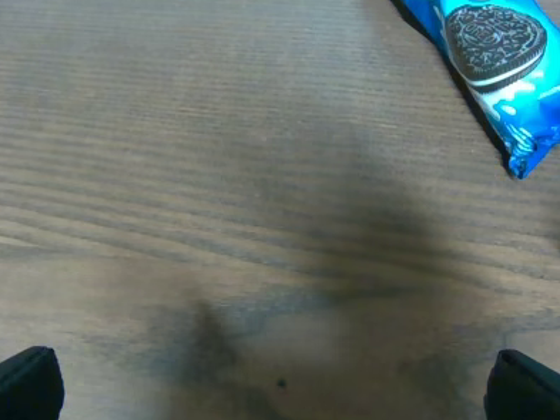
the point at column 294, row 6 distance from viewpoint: 10 inches
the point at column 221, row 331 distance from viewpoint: 7 inches
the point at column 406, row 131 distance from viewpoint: 9 inches
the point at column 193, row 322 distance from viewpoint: 7 inches
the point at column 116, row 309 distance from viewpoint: 7 inches
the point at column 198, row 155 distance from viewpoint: 9 inches
